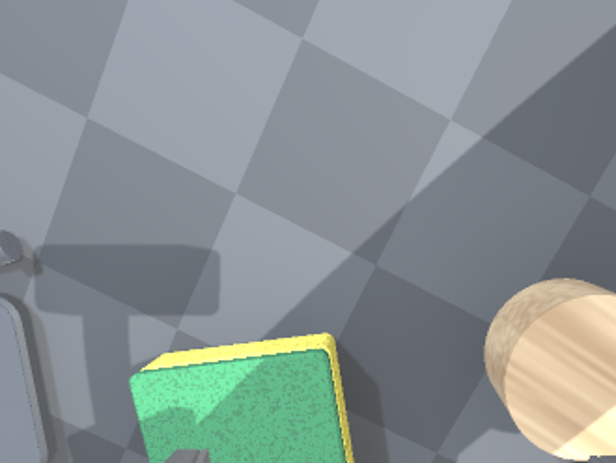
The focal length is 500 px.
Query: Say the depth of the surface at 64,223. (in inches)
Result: 7.8 inches.
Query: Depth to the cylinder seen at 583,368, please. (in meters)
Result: 0.142 meters.
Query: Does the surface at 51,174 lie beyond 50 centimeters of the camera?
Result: No.
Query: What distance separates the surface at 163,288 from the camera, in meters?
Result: 0.195 meters.
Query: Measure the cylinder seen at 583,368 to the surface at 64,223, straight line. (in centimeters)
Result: 18.9 centimeters.
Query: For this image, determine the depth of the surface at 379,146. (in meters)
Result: 0.180 meters.
